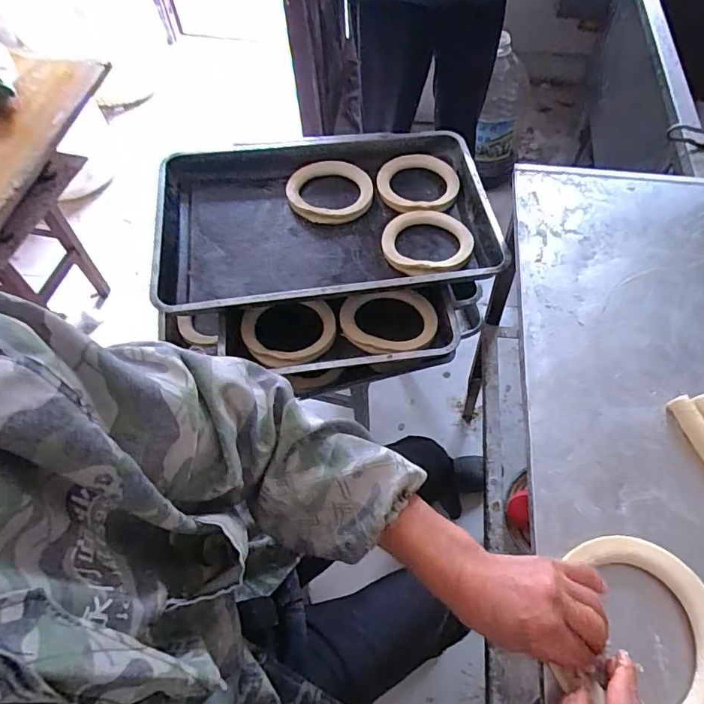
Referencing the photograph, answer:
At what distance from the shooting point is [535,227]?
0.715 metres

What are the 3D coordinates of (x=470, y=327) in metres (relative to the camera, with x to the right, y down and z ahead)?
(0.268, -0.052, 1.042)

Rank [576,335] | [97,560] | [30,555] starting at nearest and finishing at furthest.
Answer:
[30,555]
[97,560]
[576,335]

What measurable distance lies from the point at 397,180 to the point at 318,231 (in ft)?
0.806

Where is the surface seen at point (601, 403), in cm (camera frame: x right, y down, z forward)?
(29.8, 6.1, 53.6)

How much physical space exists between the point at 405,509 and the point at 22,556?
0.877 feet

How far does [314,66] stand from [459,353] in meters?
1.448

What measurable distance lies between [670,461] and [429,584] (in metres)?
0.311

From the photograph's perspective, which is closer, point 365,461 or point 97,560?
point 97,560

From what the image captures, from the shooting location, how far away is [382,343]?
857 millimetres

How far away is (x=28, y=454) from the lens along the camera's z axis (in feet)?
0.797

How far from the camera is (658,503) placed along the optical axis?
0.461 metres

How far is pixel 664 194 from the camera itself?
76.4 cm

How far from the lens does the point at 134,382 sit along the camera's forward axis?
31.8cm

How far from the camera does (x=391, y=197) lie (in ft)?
3.371

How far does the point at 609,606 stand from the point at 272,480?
33.6 centimetres

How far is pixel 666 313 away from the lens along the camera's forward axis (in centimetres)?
60.7

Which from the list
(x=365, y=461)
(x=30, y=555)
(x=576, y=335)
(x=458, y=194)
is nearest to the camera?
(x=30, y=555)

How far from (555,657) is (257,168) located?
41.82 inches

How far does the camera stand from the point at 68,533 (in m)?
0.272

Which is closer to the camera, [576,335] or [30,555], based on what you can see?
[30,555]

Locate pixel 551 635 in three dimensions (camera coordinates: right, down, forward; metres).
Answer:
(0.154, 0.218, 0.338)
